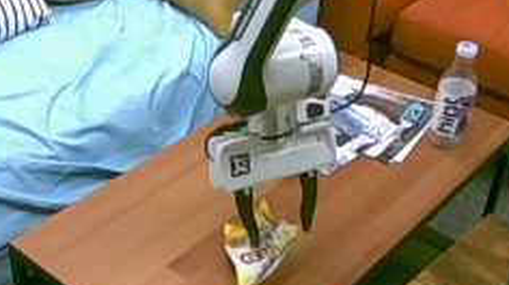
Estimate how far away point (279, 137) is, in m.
1.221
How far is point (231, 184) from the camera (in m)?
1.220
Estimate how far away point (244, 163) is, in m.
1.222
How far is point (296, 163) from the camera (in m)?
1.255
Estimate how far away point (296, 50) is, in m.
1.093
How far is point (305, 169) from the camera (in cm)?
127.4
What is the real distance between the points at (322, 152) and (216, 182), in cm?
17.2
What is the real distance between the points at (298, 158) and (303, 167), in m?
0.016
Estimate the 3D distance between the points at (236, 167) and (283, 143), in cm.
8.2
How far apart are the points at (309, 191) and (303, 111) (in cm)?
13.2
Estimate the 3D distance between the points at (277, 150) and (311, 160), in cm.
6.0
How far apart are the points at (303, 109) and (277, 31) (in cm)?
23.8
